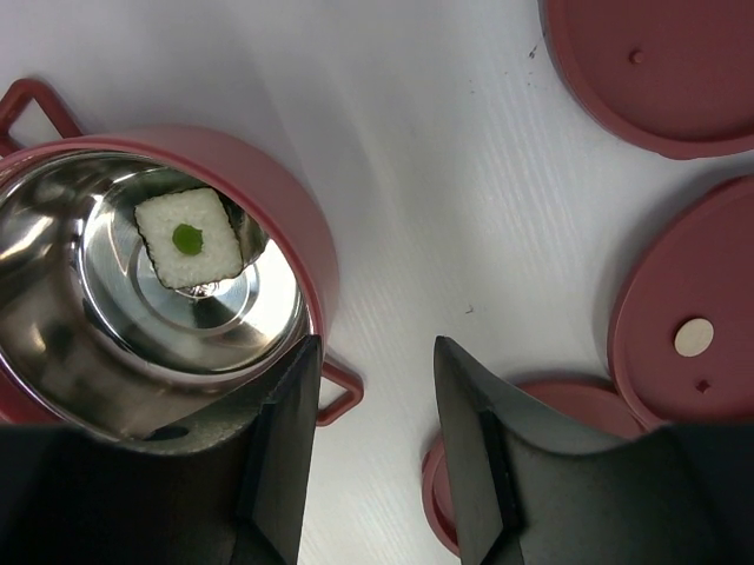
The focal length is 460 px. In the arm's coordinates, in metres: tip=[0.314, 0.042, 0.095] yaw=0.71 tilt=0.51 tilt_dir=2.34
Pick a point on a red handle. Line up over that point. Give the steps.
Red handle: at (25, 91)
Going straight down, the gripper lands at: (383, 265)
Offset right in the image: about -0.154 m
Offset up in the image: about 0.081 m
Image right, in the arm's axes = (cos(yaw), sin(yaw)) = (cos(0.71), sin(0.71)) = (0.758, 0.652)
Image up, in the arm's axes = (-sin(yaw), cos(yaw)) = (-0.652, 0.758)
Move = offset right * image right + offset up * image up = -0.154 * (0.758, 0.652) + 0.081 * (-0.652, 0.758) = (-0.170, -0.039) m
New position = tip + move = (0.314, 0.042) + (-0.170, -0.039) = (0.144, 0.003) m
Length of the move = sqrt((-0.170)^2 + (-0.039)^2) = 0.174 m
Lined up to begin with (within 0.02 m)? 0.174 >= 0.02, so no
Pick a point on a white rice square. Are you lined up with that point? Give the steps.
White rice square: at (197, 208)
Going straight down, the gripper lands at: (383, 265)
Offset right in the image: about -0.077 m
Offset up in the image: about 0.035 m
Image right, in the arm's axes = (cos(yaw), sin(yaw)) = (cos(0.71), sin(0.71)) = (0.758, 0.652)
Image up, in the arm's axes = (-sin(yaw), cos(yaw)) = (-0.652, 0.758)
Move = offset right * image right + offset up * image up = -0.077 * (0.758, 0.652) + 0.035 * (-0.652, 0.758) = (-0.081, -0.024) m
New position = tip + move = (0.314, 0.042) + (-0.081, -0.024) = (0.233, 0.018) m
Length of the move = sqrt((-0.081)^2 + (-0.024)^2) = 0.084 m
Lined up (within 0.02 m)? 0.084 >= 0.02, so no
